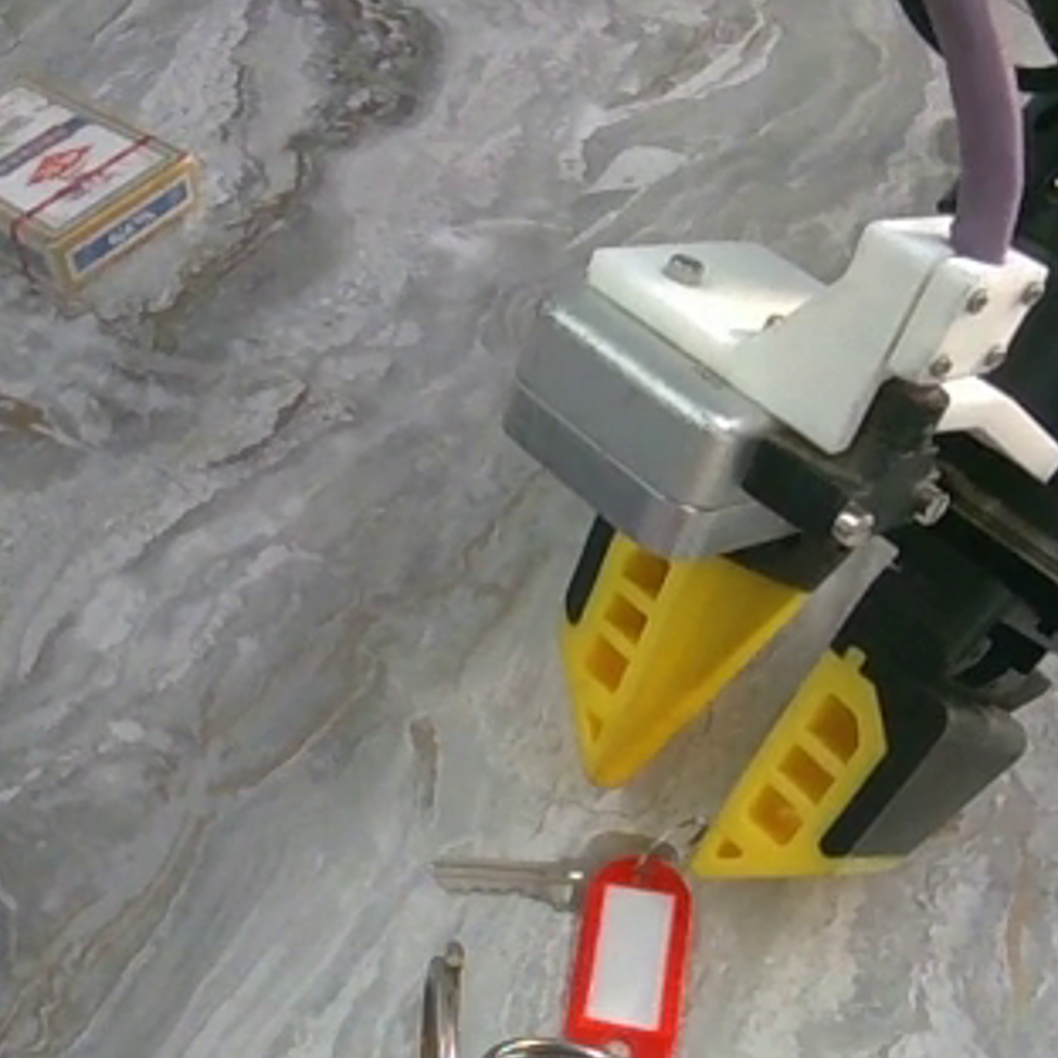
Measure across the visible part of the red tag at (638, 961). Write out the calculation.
True span: about 2.3 cm
Opposite edges: (577, 952), (687, 969)
Span in the image = sqrt((687 - 577)^2 + (969 - 952)^2) = 111 px
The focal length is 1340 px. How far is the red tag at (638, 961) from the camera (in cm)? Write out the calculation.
Distance = focal length * true span / span in the image = 1340 * 2.3 / 111 = 27.8 cm
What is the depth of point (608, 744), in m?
0.281
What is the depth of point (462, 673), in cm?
32.1
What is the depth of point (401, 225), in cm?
42.5
